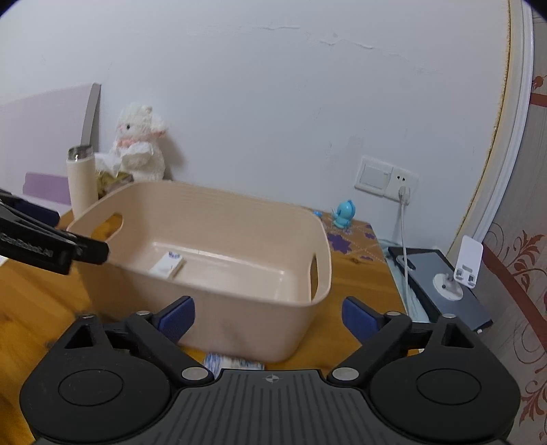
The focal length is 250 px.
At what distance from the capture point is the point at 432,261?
63.0 centimetres

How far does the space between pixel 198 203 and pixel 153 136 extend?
12.22 inches

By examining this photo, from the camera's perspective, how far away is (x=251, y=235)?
403 millimetres

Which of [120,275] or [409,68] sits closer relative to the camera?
[120,275]

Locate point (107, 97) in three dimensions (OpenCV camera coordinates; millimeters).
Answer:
(-499, -431, 557)

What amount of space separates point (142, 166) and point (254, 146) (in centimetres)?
28.9

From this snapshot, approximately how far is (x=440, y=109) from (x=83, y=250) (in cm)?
76.7

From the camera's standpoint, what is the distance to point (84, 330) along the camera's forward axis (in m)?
0.07

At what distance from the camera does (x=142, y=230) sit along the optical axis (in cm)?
39.8

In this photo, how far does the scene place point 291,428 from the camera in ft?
0.13

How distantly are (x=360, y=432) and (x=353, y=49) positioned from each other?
0.68 meters

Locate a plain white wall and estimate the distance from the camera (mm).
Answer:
(256, 85), 539 mm

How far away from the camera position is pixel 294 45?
0.48 meters

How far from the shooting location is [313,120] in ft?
1.88

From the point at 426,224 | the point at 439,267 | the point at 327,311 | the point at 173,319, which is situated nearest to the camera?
the point at 173,319

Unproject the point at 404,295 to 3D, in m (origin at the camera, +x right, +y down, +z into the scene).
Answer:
(0.310, 0.130, 0.536)

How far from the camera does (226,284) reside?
377mm

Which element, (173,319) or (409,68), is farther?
(409,68)
